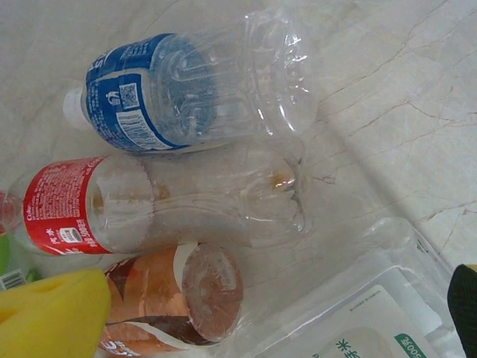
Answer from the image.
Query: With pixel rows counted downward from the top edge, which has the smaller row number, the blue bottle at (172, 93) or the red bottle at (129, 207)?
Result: the blue bottle
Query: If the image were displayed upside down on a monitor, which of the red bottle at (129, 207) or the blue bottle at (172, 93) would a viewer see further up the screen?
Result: the red bottle
